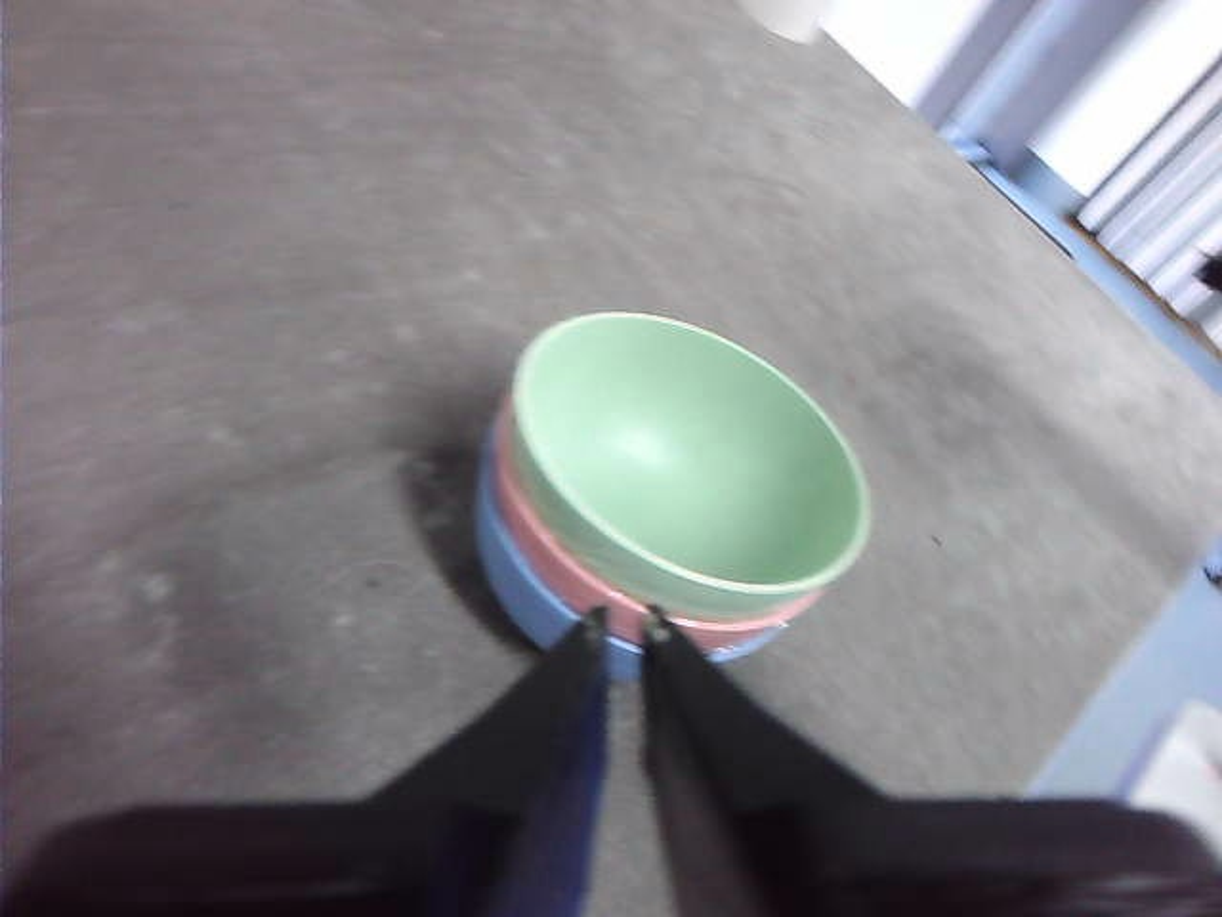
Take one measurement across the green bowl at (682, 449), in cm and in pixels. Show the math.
Real size: about 14.2 cm
Edge pixels: (513, 383), (857, 555)
Size in pixels = sqrt((857 - 513)^2 + (555 - 383)^2) = 385 px
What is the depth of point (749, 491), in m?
0.411
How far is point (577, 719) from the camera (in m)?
0.095
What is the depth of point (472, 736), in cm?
9.1
